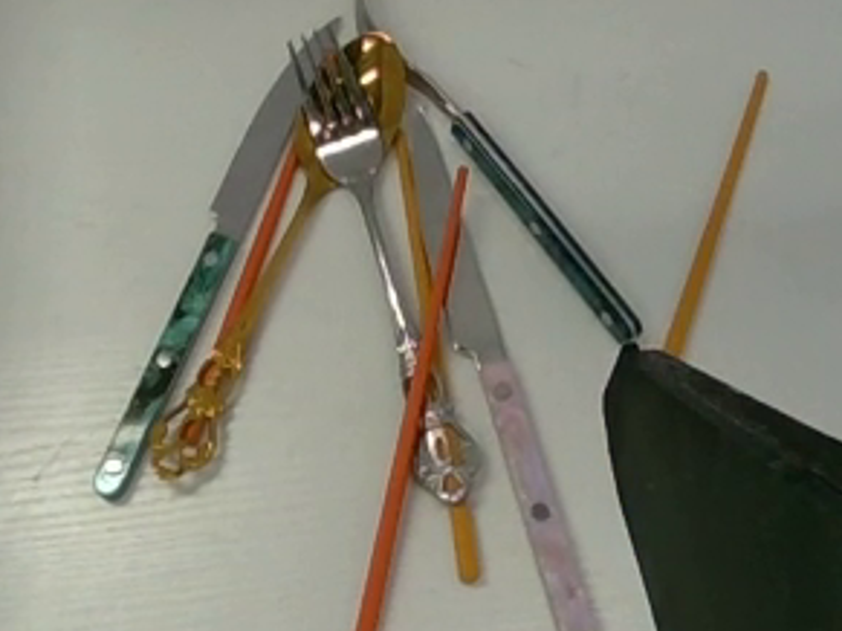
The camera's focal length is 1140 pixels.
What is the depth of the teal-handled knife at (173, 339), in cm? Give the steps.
Real size ≈ 19.7 cm
Endpoints: (101, 497), (294, 76)
Apparent size = √((294 - 101)² + (497 - 76)²) = 463 px
Distance = focal length × real size / apparent size = 1140 × 19.7 / 463 = 48.5 cm
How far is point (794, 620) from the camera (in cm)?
9.5
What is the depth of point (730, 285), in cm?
43.6
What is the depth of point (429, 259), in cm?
45.6
